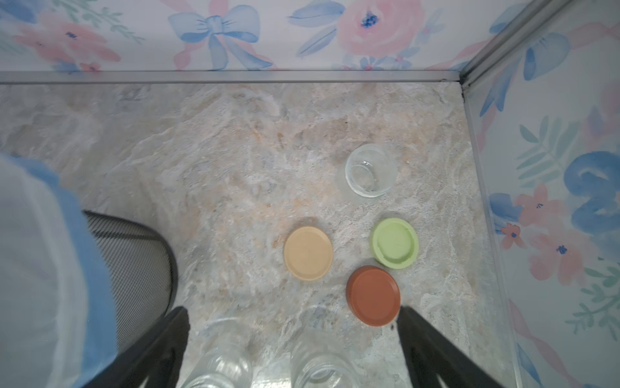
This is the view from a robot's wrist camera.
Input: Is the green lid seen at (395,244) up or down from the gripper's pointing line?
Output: down
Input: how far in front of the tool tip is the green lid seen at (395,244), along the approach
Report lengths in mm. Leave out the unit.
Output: 239
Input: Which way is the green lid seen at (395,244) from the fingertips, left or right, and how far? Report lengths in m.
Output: 0.168 right
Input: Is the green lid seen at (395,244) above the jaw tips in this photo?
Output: yes
